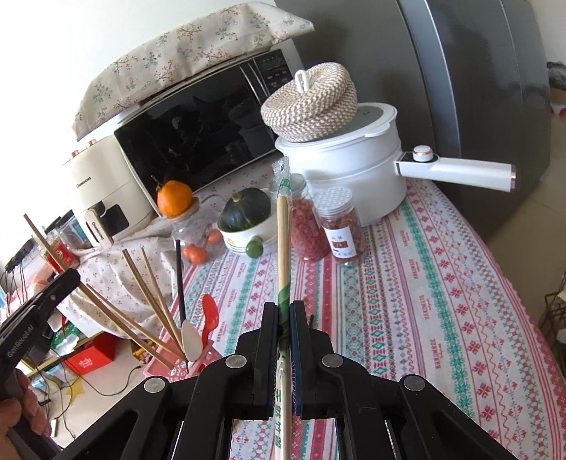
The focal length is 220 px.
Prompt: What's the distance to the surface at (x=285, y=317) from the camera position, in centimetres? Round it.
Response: Its depth is about 10 centimetres.

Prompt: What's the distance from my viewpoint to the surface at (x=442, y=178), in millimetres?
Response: Depth: 355 millimetres.

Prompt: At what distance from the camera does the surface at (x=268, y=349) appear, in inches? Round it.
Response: I'd say 3 inches.

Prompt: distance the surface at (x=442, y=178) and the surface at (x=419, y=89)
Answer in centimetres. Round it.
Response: 23 centimetres

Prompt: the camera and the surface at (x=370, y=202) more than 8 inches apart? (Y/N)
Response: Y.

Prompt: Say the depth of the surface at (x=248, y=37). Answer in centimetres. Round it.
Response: About 45 centimetres.

